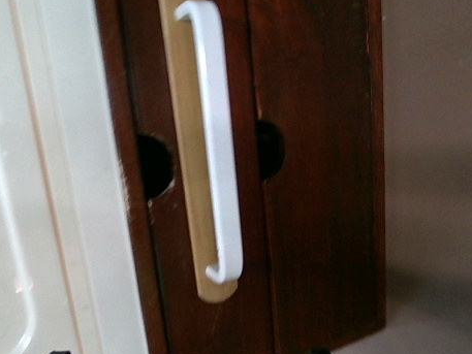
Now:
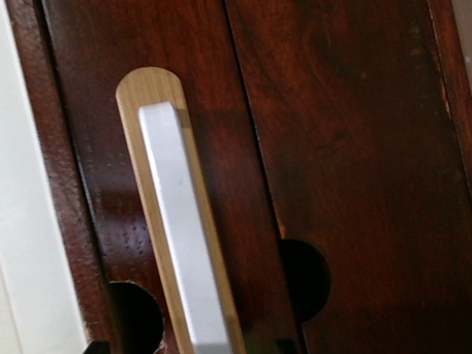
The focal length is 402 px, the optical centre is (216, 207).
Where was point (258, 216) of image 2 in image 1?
[246, 100]
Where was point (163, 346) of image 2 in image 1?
[172, 185]
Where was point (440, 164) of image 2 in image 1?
[358, 86]
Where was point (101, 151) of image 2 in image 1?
[143, 30]
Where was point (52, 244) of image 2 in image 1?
[99, 97]
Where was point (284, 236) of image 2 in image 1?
[260, 117]
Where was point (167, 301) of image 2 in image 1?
[180, 152]
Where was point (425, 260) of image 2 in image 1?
[340, 148]
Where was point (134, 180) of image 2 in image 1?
[165, 57]
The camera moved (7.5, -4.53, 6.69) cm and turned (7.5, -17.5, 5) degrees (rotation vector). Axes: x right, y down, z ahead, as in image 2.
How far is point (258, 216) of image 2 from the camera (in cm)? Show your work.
In image 1: (246, 100)
Lens distortion: small
Without the rotation = (246, 100) rotated by (-7.5, 17.5, -5) degrees = (366, 142)
Parallax in x = 366 − 258 = 108 px
Pixels from centre = 366 − 216 = 150 px
Depth = (focal length × move right − pixels from centre × move ahead) / parallax = (402 × 7.5 − 150 × 6.69) / 108 = (3015 − 1003.5) / 108 = 2011.5 / 108 = 18.6 cm
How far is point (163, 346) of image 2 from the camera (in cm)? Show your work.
In image 1: (172, 185)
Lens distortion: small
Without the rotation = (172, 185) rotated by (-7.5, 17.5, -5) degrees = (297, 237)
Parallax in x = 297 − 163 = 134 px
Pixels from centre = 297 − 216 = 81 px
Depth = (focal length × move right − pixels from centre × move ahead) / parallax = (402 × 7.5 − 81 × 6.69) / 134 = (3015 − 541.89) / 134 = 2473.11 / 134 = 18.5 cm
